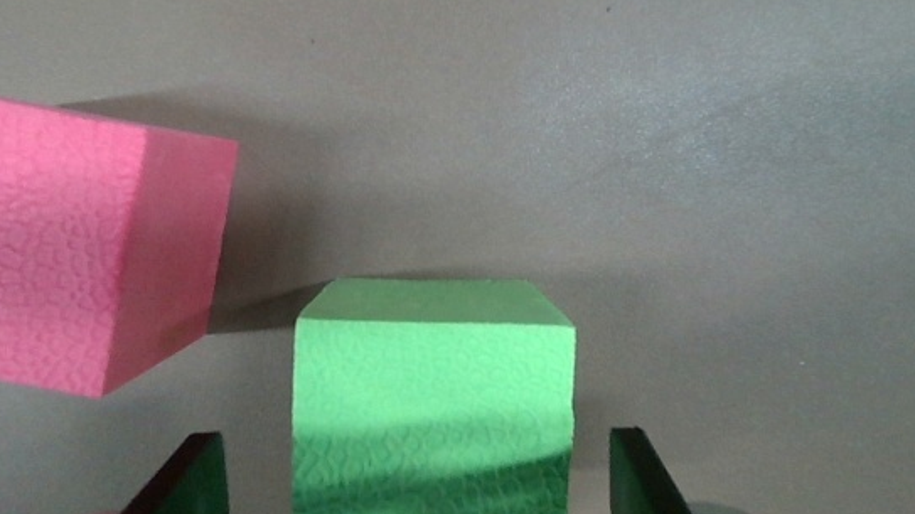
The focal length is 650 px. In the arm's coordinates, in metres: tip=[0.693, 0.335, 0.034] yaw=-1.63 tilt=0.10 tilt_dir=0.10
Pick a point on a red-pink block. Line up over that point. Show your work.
Red-pink block: at (63, 243)
Where the gripper would land: (419, 440)
Error right in the image ≈ -0.074 m
Error up in the image ≈ 0.052 m
Image right, in the arm's axes = (cos(yaw), sin(yaw)) = (cos(-1.63), sin(-1.63)) = (-0.059, -0.998)
Image up, in the arm's axes = (-sin(yaw), cos(yaw)) = (0.998, -0.059)
Move = error right × image right + error up × image up = -0.074 × (-0.059, -0.998) + 0.052 × (0.998, -0.059) = (0.056, 0.071) m
Target = tip + move = (0.693, 0.335) + (0.056, 0.071) = (0.749, 0.406) m
Distance to move = √(0.056² + 0.071²) = 0.090 m
Lined up to begin with (within 0.02 m)? 0.090 ≥ 0.02, so no
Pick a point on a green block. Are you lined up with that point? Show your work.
Green block: at (430, 445)
Where the gripper would land: (419, 440)
Error right in the image ≈ 0.004 m
Error up in the image ≈ 0.007 m
Image right, in the arm's axes = (cos(yaw), sin(yaw)) = (cos(-1.63), sin(-1.63)) = (-0.059, -0.998)
Image up, in the arm's axes = (-sin(yaw), cos(yaw)) = (0.998, -0.059)
Move = error right × image right + error up × image up = 0.004 × (-0.059, -0.998) + 0.007 × (0.998, -0.059) = (0.007, -0.004) m
Target = tip + move = (0.693, 0.335) + (0.007, -0.004) = (0.700, 0.331) m
Distance to move = √(0.007² + (-0.004)²) = 0.008 m
Lined up (within 0.02 m)? 0.008 < 0.02, so yes
